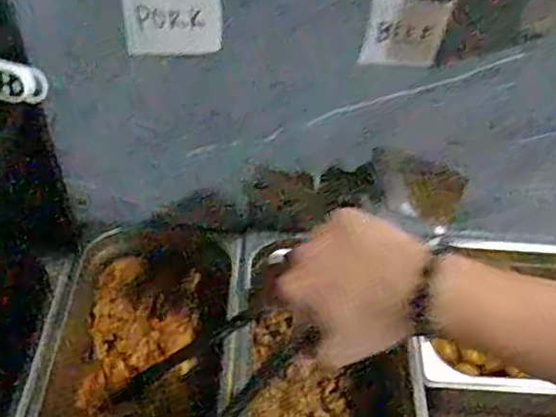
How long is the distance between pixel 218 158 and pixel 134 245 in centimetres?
12.8

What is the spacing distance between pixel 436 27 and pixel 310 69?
11.1 cm

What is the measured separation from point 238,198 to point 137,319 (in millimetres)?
166

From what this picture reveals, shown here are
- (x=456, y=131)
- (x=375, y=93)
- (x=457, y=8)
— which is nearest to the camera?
(x=457, y=8)

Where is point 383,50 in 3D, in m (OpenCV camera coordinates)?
(0.083, -0.125, 0.509)

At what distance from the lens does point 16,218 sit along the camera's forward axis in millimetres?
580

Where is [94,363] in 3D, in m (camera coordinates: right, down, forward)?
(-0.191, 0.160, 0.624)

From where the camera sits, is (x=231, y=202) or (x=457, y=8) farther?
(x=231, y=202)

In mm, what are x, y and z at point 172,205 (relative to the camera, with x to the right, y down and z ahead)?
(-110, -3, 636)

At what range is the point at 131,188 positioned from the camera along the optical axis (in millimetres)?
627

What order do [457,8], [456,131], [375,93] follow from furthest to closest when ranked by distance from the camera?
[456,131] > [375,93] > [457,8]

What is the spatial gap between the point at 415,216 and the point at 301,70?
20.8 cm

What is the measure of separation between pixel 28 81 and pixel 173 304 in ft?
0.891

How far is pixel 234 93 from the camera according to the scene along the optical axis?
0.586 metres

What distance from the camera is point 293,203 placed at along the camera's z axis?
62.1 centimetres

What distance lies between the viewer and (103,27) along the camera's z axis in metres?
0.548

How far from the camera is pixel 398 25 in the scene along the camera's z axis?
1.625 feet

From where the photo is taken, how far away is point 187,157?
0.620m

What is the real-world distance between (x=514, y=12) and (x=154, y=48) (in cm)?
27.9

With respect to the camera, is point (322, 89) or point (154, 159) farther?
point (154, 159)

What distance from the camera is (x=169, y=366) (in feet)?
1.966

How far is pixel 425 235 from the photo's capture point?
669 mm
